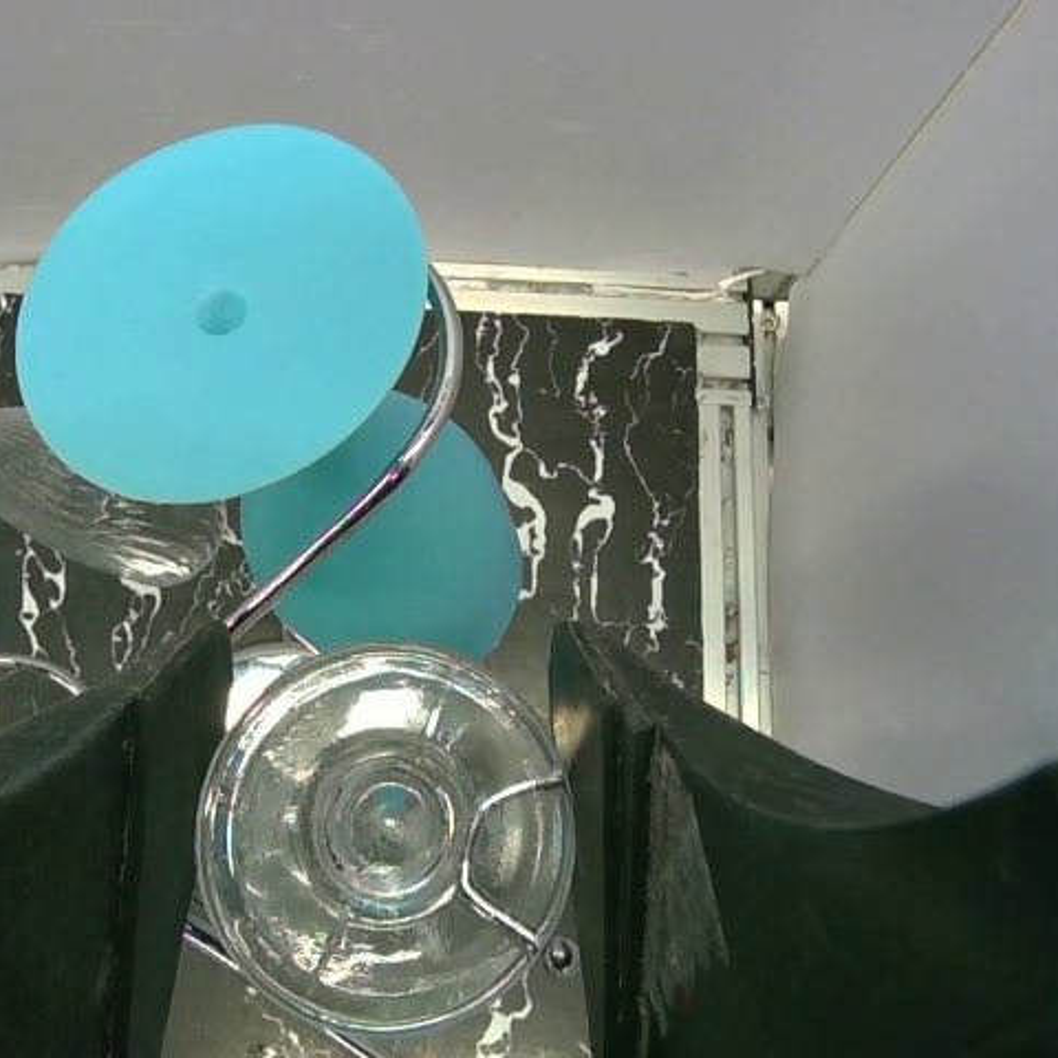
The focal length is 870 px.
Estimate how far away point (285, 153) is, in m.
0.157
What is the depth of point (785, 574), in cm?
50.8
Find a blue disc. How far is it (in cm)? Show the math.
Location: (221, 318)
Opposite edges: (37, 424), (407, 202)
Size in the image = √((407 - 37)² + (424 - 202)²) = 431 px
True size ≈ 7.3 cm
Distance from the camera = focal length × true size / size in the image = 870 × 7.3 / 431 = 14.7 cm
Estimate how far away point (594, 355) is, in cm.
51.9
